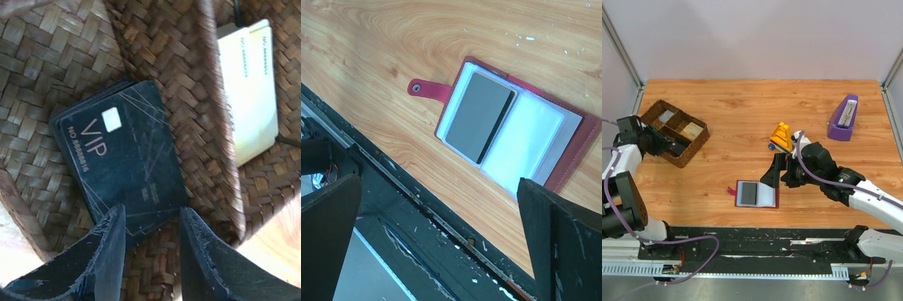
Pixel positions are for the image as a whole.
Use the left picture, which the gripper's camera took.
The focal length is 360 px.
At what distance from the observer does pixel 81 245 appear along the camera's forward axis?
0.323 ft

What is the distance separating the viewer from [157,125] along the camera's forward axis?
202 mm

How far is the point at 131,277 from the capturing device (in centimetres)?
19.9

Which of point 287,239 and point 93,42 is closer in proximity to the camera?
point 93,42

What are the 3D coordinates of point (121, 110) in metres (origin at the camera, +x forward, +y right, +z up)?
(0.187, -0.015, 0.021)

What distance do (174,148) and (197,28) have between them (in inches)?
3.25

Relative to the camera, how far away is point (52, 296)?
0.207ft

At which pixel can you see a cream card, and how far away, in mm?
[250,85], 233 mm

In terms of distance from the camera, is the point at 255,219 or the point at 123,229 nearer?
the point at 123,229

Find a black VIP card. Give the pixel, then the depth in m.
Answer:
(125, 156), 0.195 m

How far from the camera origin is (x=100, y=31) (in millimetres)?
199

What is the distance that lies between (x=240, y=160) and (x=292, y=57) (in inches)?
2.90

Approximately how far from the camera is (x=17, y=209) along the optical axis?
0.118m

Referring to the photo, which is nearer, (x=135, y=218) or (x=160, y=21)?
(x=160, y=21)

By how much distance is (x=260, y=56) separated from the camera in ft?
0.759

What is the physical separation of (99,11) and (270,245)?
0.298 m

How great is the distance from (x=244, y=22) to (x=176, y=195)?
12.8 cm

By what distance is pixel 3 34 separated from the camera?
0.172m

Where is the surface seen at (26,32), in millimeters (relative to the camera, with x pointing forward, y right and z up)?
(178, -60, 57)
